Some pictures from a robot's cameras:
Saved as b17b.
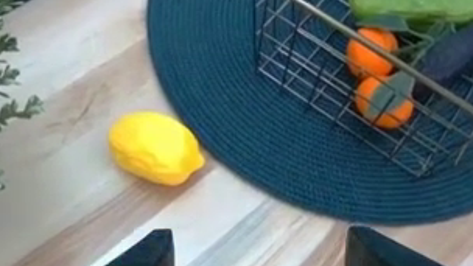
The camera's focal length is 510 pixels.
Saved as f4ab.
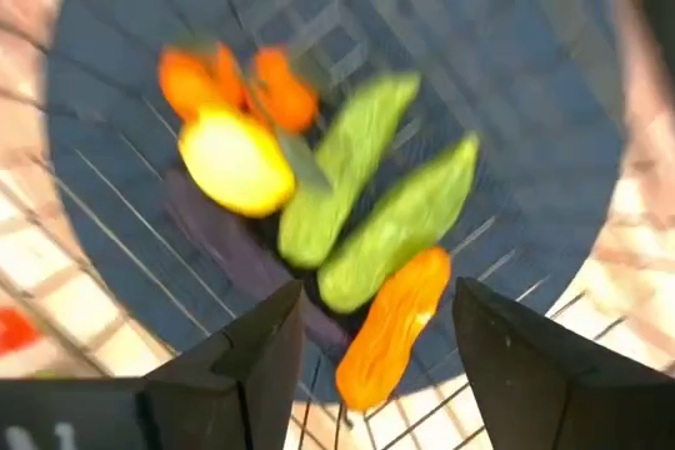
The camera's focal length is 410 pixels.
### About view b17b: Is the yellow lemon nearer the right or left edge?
left

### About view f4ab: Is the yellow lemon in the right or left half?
left

